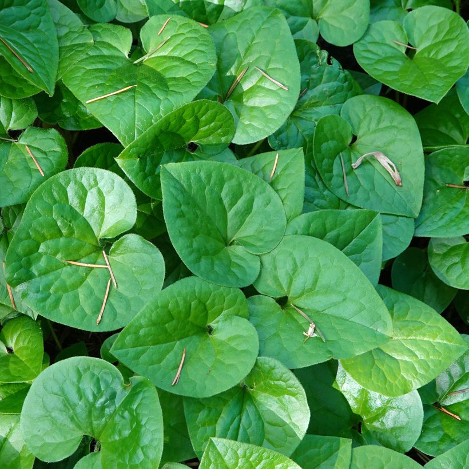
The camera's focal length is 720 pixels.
Query: gripper aperture needed for the large leaf near column 82, row 241?
Options: 9.2 cm | 3.0 cm | 5.2 cm
Result: 9.2 cm
Query: gripper aperture needed for the brown pine needle near column 110, row 94?
Result: 0.2 cm
Query: How far off is the large leaf near column 82, row 241 from the brown pine needle near column 110, row 94?
Options: 14.6 cm | 8.6 cm
Result: 8.6 cm
Query: In the real world, how long is the brown pine needle near column 110, row 94?
Result: 3.1 cm
Query: Depth to the brown pine needle near column 110, row 94, please.
Options: 41.2 cm | 20.3 cm | 4.9 cm | 10.0 cm
Result: 41.2 cm
